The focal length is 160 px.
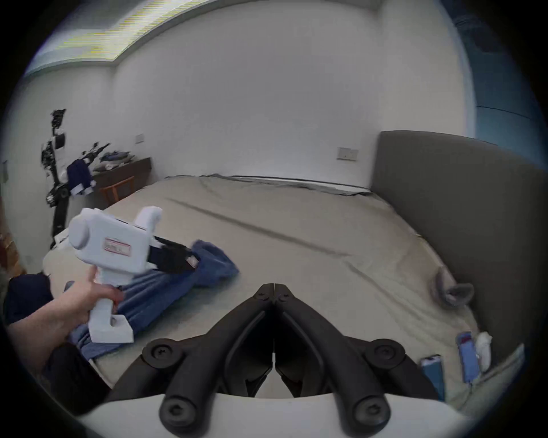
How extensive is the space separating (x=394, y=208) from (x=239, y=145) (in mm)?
1266

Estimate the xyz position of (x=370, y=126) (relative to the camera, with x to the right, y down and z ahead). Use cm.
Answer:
(77.9, -75.2, 102.4)

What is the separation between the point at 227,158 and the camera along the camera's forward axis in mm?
1341

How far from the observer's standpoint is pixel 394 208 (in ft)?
2.801

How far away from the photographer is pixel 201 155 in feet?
4.453

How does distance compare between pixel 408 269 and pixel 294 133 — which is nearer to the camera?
pixel 408 269

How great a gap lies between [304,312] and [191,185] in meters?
1.275

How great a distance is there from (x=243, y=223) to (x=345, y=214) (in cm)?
49.5

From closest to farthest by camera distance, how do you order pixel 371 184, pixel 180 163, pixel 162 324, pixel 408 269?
pixel 162 324, pixel 408 269, pixel 371 184, pixel 180 163

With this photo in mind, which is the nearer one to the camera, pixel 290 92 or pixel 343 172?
pixel 290 92

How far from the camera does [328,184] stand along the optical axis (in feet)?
4.206

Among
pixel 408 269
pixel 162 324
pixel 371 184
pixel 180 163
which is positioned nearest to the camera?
pixel 162 324

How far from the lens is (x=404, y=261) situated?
44.6 centimetres

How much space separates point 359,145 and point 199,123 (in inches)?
55.03

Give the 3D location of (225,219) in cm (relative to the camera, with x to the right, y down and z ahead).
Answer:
(-20.8, -0.1, 67.9)

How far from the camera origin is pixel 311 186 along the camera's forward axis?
1.104 m

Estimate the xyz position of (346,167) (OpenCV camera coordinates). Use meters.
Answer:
(0.611, -0.433, 1.233)

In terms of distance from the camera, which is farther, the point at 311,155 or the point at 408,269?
the point at 311,155

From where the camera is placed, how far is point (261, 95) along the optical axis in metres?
1.047

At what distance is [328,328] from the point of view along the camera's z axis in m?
0.061

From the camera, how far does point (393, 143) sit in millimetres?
820

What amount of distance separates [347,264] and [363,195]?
2.658ft

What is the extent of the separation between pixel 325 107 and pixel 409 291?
4.190ft
